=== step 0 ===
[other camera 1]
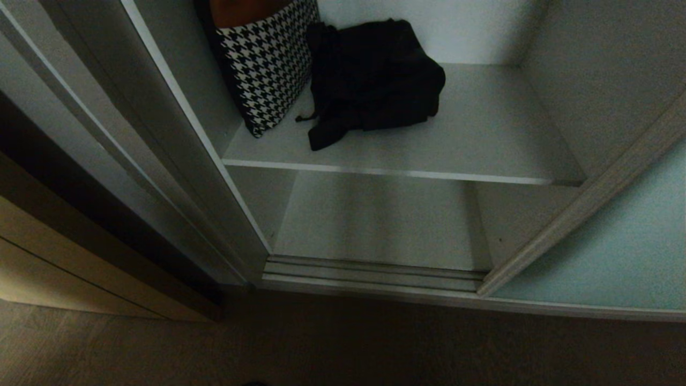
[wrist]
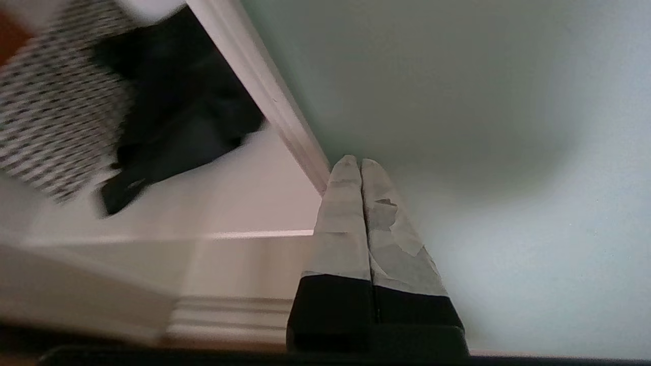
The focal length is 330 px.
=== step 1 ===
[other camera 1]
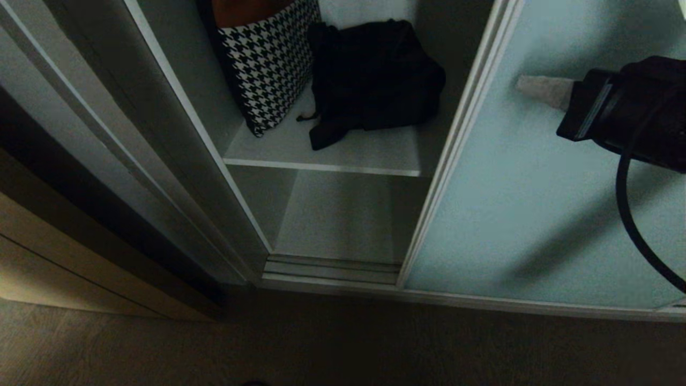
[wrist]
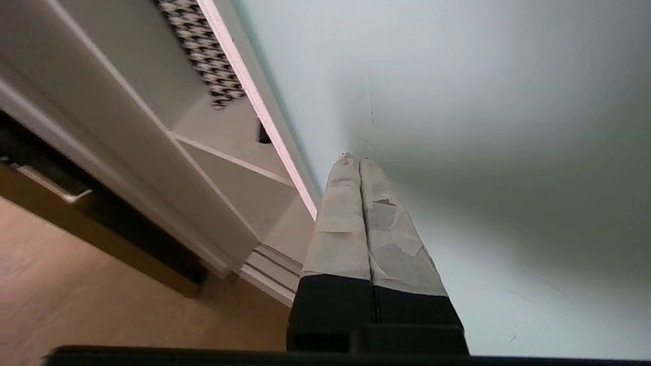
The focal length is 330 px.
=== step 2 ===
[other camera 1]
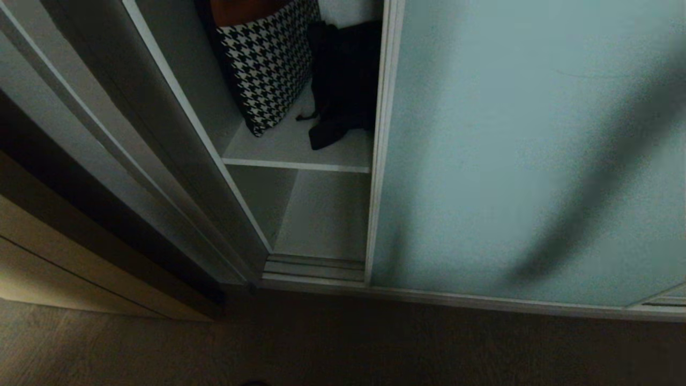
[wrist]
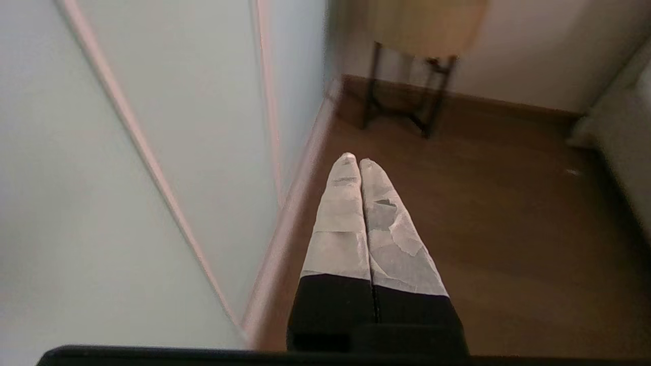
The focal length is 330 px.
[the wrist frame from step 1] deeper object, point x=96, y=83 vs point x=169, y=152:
Point x=169, y=152
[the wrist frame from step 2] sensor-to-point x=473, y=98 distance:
145.6 centimetres
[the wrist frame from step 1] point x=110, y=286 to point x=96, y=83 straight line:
82.0 centimetres
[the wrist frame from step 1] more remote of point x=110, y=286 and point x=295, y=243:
Point x=110, y=286
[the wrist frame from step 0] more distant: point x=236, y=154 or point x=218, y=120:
Point x=236, y=154
